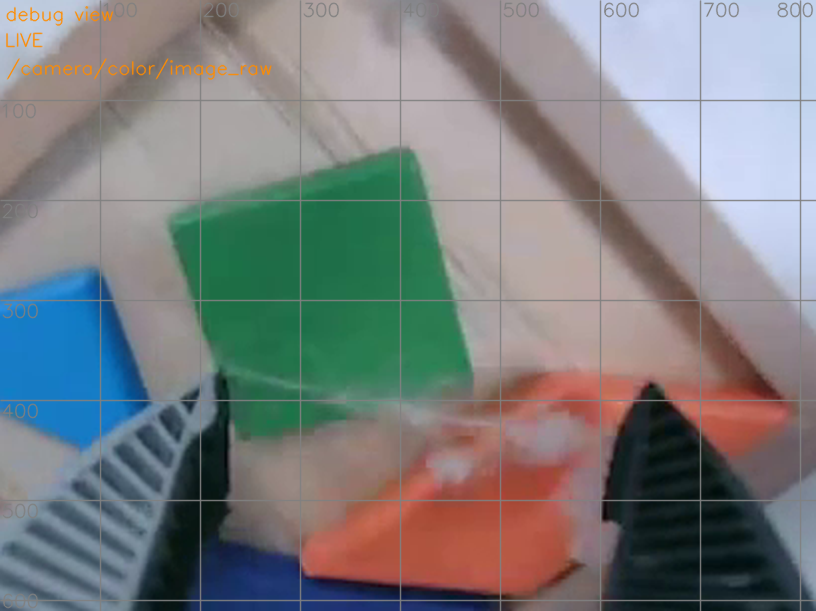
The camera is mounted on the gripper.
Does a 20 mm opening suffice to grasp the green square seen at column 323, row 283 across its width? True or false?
False
